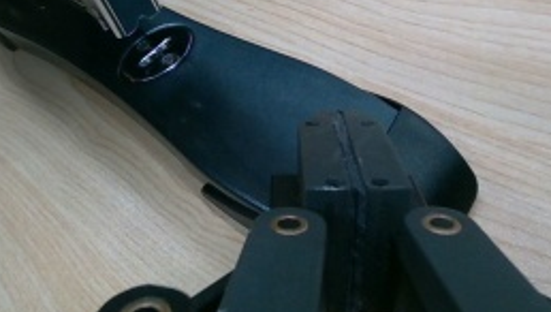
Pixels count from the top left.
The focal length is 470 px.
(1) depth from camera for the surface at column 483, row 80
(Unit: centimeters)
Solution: 13.9 cm
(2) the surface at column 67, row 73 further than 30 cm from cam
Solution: no
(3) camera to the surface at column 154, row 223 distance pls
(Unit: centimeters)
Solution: 13.7 cm
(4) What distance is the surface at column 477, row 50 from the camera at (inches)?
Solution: 5.8 in
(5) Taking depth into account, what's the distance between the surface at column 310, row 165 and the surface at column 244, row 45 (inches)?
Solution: 3.2 in
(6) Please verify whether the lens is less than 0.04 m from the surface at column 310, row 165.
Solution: no
